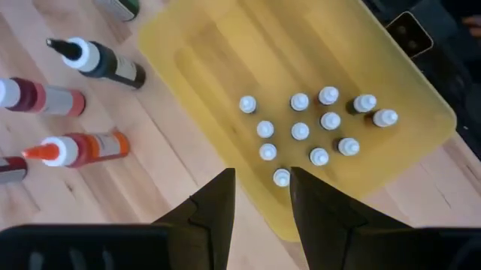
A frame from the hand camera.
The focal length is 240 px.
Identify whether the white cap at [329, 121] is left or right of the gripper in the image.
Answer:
Looks like right.
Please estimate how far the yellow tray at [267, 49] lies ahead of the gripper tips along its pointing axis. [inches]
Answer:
The yellow tray at [267, 49]: 8.1 in.
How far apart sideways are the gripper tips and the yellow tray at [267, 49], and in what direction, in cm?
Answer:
Best guess: 1.9 cm right.
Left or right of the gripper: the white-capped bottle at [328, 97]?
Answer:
Right, judging by the image.
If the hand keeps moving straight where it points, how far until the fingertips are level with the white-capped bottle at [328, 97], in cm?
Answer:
That'd be 14.1 cm.
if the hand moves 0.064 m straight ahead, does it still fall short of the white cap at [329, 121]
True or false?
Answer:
true
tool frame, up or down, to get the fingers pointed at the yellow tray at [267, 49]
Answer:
It's up.
